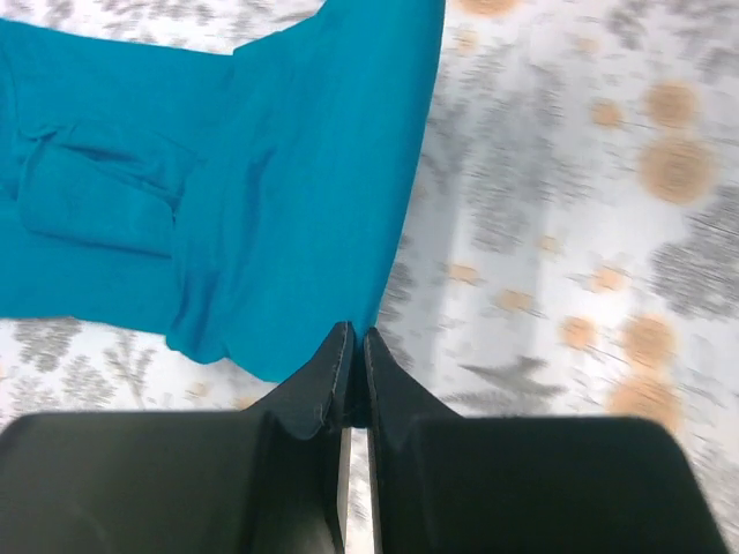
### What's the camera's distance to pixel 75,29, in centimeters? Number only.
35.0

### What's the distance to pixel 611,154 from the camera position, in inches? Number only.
11.0

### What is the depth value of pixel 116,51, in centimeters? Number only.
33.5

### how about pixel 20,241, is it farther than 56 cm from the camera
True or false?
false

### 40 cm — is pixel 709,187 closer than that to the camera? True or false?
true

